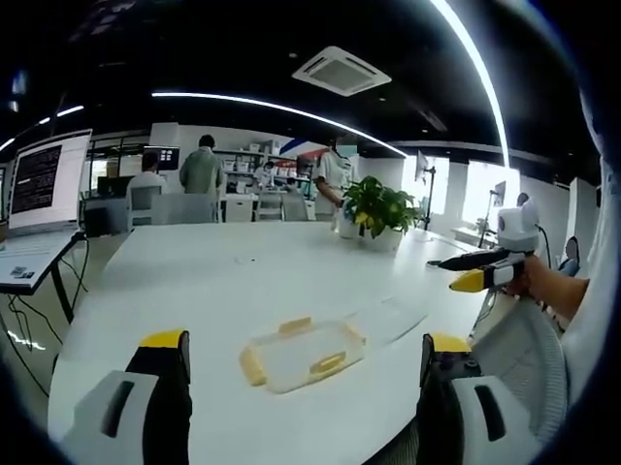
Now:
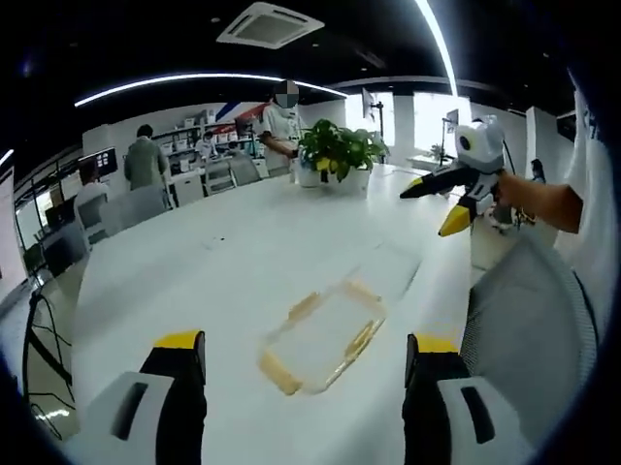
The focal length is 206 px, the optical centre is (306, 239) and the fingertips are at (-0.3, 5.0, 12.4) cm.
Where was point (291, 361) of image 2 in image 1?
[267, 363]
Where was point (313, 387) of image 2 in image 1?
[276, 388]
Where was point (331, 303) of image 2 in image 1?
[320, 333]
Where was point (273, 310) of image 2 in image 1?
[270, 323]
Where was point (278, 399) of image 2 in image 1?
[243, 386]
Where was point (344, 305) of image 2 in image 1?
[331, 336]
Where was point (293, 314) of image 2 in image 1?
[284, 329]
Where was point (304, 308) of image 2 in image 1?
[295, 328]
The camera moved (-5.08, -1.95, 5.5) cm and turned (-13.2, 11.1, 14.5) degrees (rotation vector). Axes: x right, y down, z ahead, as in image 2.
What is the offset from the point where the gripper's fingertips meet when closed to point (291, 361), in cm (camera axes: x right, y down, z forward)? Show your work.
Same point in image 1: (267, 363)
Lens distortion: too large to triangulate
Depth: about 22.7 cm
Right of the camera: about -2.0 cm
Down from the camera: about 15.4 cm
Offset = (right, down, depth) - fingertips = (-2.0, 15.4, 22.7) - (-0.3, 5.0, 12.4) = (-1.7, 10.4, 10.3) cm
If I closed now, would that point be between the fingertips? no
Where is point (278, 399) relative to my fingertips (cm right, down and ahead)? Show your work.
Same point in image 1: (243, 386)
Lens distortion: large, but it mostly cancels out here
Without the rotation = (243, 386) rotated by (13.2, -11.1, -14.5) degrees = (240, 344)
Parallax in y = 344 - 399 = -55 px
Pixels from centre = 344 - 239 = 105 px
Depth = (focal length * move down - pixels from centre * move ahead) / parallax = (206 * (-1.95) - 105 * 5.5) / (-55) = (-401.7 - 577.5) / (-55) = -979.2 / (-55) = 17.8 cm
Right of the camera: about -3.1 cm
Down from the camera: about 18.0 cm
Offset = (right, down, depth) - fingertips = (-3.1, 18.0, 17.8) - (-0.3, 5.0, 12.4) = (-2.8, 13.0, 5.4) cm
If I closed now, would that point be between the fingertips? no
